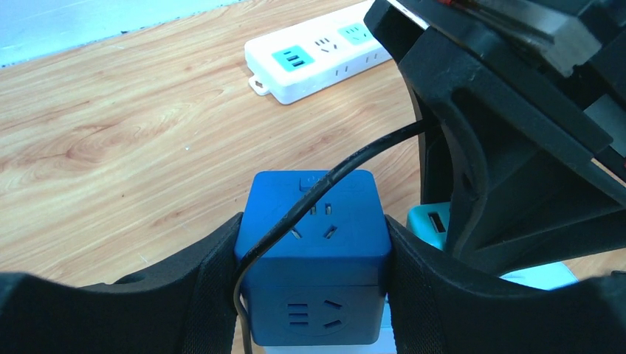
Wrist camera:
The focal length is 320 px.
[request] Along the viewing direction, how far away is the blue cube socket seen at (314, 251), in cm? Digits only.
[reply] 11.5
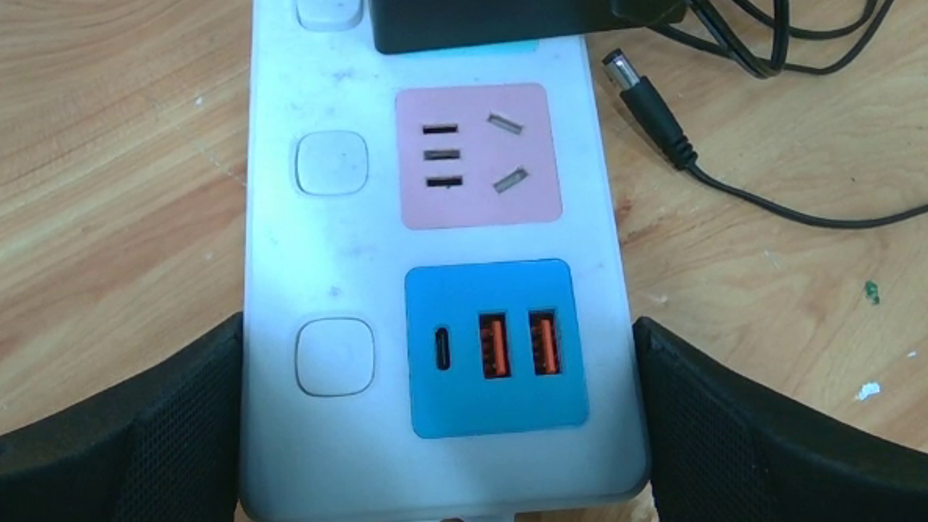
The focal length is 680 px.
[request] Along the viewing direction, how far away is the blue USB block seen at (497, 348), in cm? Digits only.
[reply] 13.3
